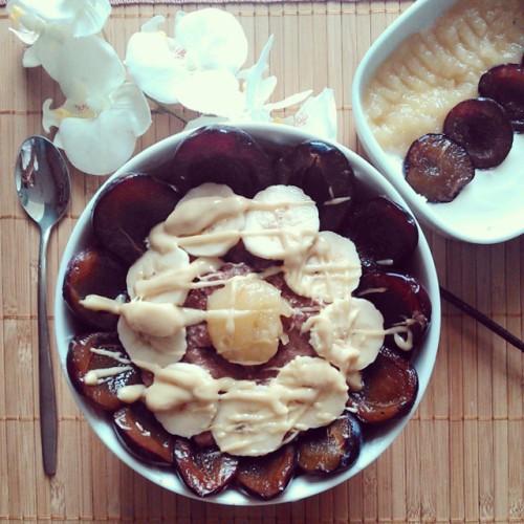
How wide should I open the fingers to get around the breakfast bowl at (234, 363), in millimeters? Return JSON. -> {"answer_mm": 158}
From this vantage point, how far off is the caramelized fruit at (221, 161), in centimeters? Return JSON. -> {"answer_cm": 50.7}
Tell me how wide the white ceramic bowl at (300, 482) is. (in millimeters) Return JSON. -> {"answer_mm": 158}
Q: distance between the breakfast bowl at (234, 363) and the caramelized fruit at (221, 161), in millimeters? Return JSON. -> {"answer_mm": 83}
